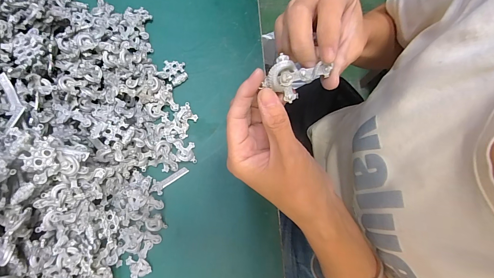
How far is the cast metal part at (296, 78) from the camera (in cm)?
19.2
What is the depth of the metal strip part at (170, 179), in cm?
35.7
